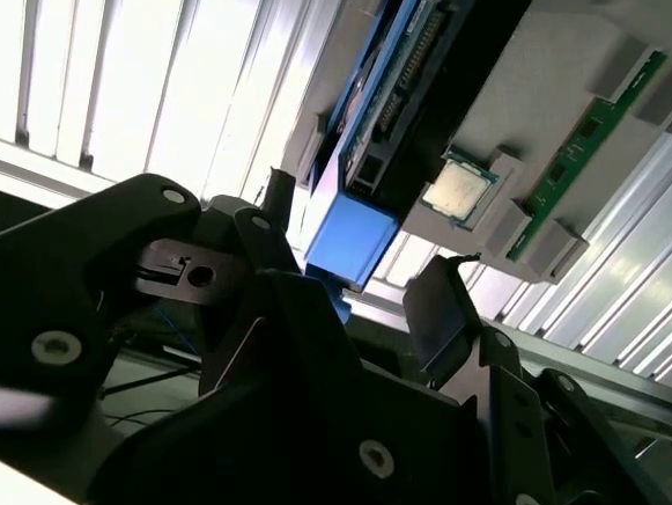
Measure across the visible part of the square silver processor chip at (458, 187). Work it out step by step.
True span ≈ 3.2 cm
Edges: (441, 212), (471, 169)
Span in the image = √((471 - 441)² + (212 - 169)²) = 52 px
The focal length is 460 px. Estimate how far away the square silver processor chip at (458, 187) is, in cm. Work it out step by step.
Depth = focal length · true span / span in the image = 460 · 3.2 / 52 = 28.3 cm
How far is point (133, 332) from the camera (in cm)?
127.5
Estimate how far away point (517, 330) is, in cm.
36.3
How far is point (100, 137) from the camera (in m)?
0.286
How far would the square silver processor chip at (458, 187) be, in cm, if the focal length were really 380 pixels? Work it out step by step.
Depth = focal length · true span / span in the image = 380 · 3.2 / 52 = 23.4 cm
